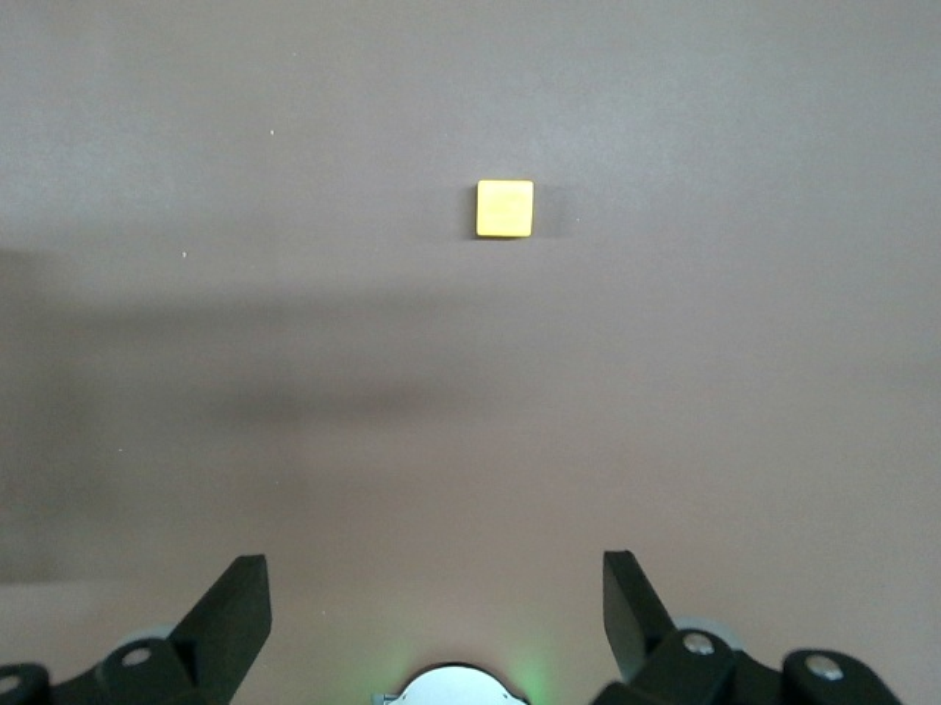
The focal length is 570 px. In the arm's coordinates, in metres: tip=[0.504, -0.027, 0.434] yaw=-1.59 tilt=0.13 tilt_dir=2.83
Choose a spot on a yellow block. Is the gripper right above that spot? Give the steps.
Yellow block: at (505, 201)
Going straight down, the gripper lands at: (474, 312)
Offset right in the image ~ 0.030 m
Offset up in the image ~ 0.111 m
Image right, in the arm's axes = (cos(yaw), sin(yaw)) = (cos(-1.59), sin(-1.59)) = (-0.019, -1.000)
Image up, in the arm's axes = (-sin(yaw), cos(yaw)) = (1.000, -0.019)
Move = offset right * image right + offset up * image up = 0.030 * (-0.019, -1.000) + 0.111 * (1.000, -0.019) = (0.110, -0.032) m
Goal = tip + move = (0.504, -0.027) + (0.110, -0.032) = (0.614, -0.059) m
Length of the move = sqrt(0.110**2 + (-0.032)**2) = 0.115 m
Lined up (within 0.02 m)? 0.115 >= 0.02, so no
